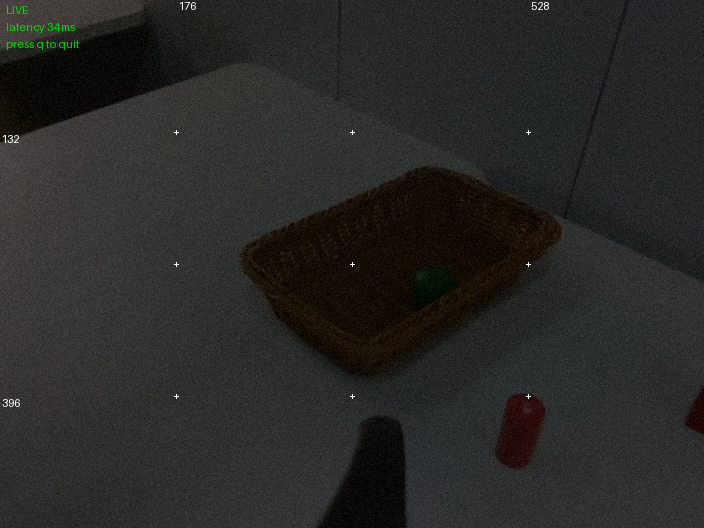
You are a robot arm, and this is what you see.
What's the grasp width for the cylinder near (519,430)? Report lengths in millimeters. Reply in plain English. I'd say 28 millimetres.
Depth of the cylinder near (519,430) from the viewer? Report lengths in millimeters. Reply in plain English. About 512 millimetres from the camera.
